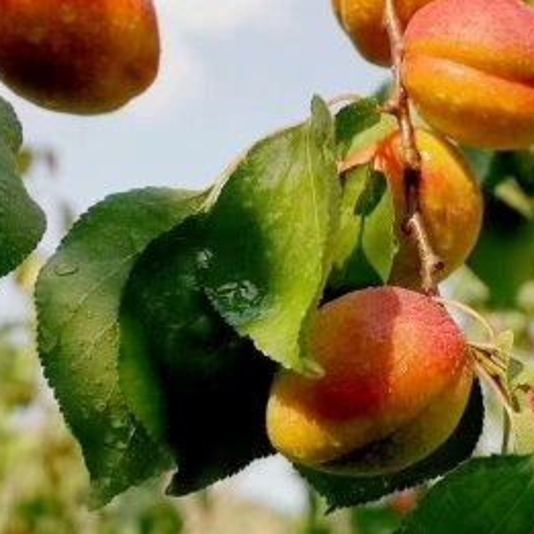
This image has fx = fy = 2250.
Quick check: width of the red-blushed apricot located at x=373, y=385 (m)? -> about 0.045 m
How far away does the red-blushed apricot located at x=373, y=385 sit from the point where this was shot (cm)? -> about 46.5 cm
